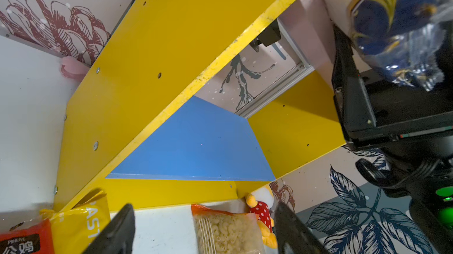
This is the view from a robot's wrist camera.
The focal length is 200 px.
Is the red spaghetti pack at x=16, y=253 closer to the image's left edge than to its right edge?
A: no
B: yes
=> B
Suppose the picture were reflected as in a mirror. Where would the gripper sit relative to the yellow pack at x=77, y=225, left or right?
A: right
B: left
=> B
